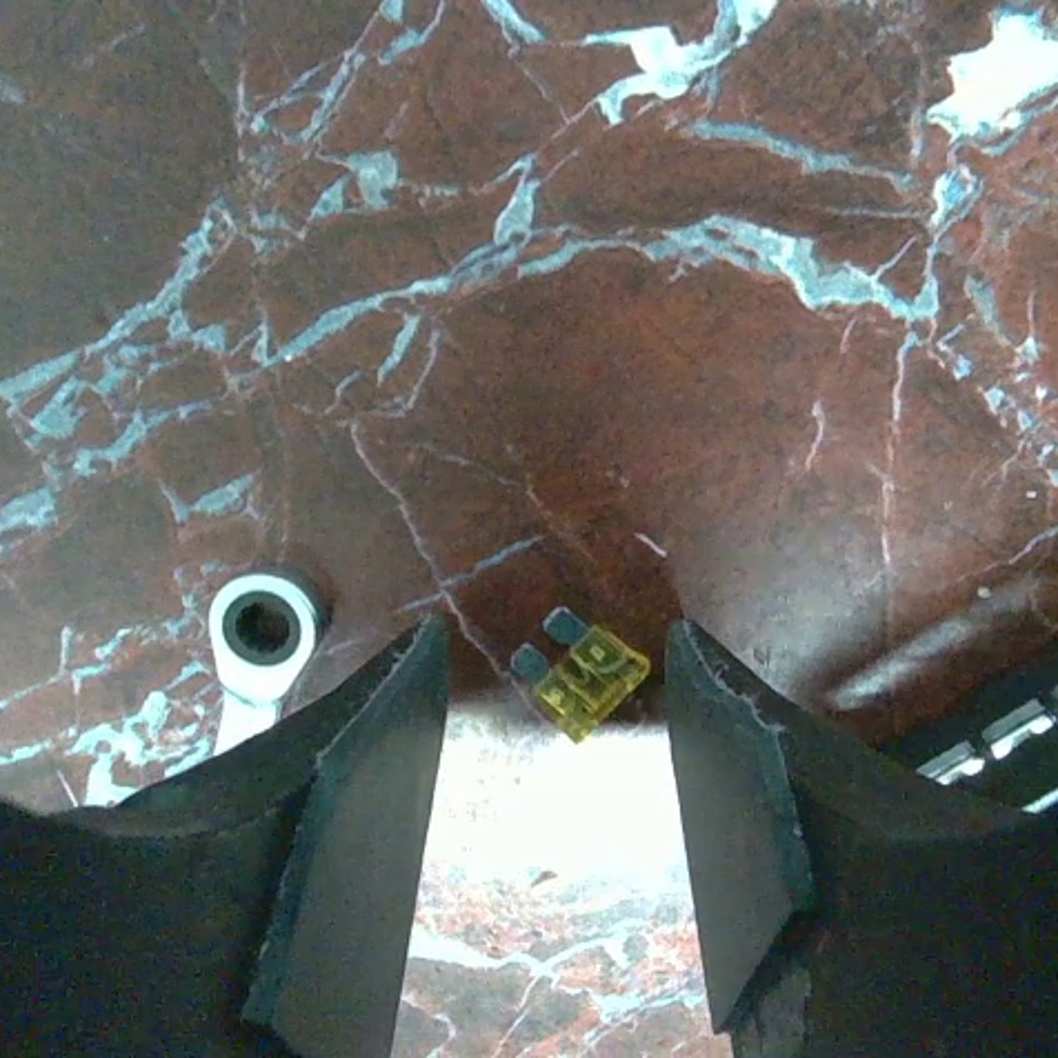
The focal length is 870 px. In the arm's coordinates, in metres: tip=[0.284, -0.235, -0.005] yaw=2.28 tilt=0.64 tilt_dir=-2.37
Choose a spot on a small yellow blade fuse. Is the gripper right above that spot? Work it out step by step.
Small yellow blade fuse: pixel (603, 670)
Spot straight below the gripper: (522, 628)
Offset right in the image ≈ 0.014 m
Offset up in the image ≈ -0.007 m
Image right, in the arm's axes = (cos(yaw), sin(yaw)) = (cos(2.28), sin(2.28)) = (-0.651, 0.759)
Image up, in the arm's axes = (-sin(yaw), cos(yaw)) = (-0.759, -0.651)
Move = offset right · image right + offset up · image up = 0.014 · (-0.651, 0.759) + (-0.007) · (-0.759, -0.651) = (-0.004, 0.015) m
New position = tip + move = (0.284, -0.235) + (-0.004, 0.015) = (0.280, -0.220) m
Distance to move = √((-0.004)² + 0.015²) = 0.016 m
Lined up (within 0.02 m)? 0.016 < 0.02, so yes
